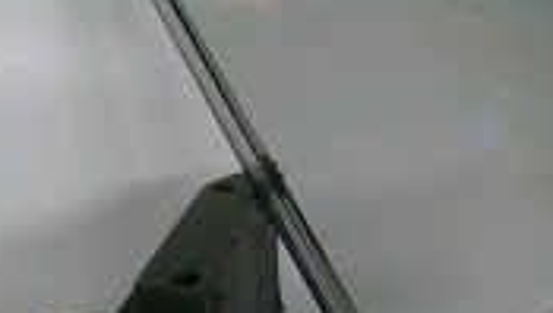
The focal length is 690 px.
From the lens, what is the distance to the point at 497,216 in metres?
0.141

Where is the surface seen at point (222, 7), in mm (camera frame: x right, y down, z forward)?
(-9, -26, 131)

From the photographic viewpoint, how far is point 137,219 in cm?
11.0

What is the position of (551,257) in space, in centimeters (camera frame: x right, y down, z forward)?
(6.0, 2.2, 14.2)

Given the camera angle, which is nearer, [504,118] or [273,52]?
[273,52]

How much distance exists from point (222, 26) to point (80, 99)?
29 millimetres

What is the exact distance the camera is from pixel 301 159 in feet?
0.397

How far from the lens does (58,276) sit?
0.330 ft

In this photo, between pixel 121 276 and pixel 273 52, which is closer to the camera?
pixel 121 276

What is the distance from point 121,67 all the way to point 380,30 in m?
0.062

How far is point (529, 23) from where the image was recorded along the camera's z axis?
0.191 meters

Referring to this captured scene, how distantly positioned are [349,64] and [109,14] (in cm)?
4.6

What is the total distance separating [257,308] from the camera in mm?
89

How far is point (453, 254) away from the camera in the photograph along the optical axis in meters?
0.128

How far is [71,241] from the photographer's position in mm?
103

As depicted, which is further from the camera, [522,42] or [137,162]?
[522,42]

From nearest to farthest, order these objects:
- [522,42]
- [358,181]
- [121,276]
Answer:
[121,276], [358,181], [522,42]

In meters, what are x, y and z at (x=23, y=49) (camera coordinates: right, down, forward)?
(-0.037, -0.016, 0.114)

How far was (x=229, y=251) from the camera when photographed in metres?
0.076

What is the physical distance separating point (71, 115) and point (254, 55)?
0.111 ft

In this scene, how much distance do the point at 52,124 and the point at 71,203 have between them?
0.013m

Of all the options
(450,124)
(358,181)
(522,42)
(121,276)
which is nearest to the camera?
(121,276)

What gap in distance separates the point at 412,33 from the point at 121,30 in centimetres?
6.9
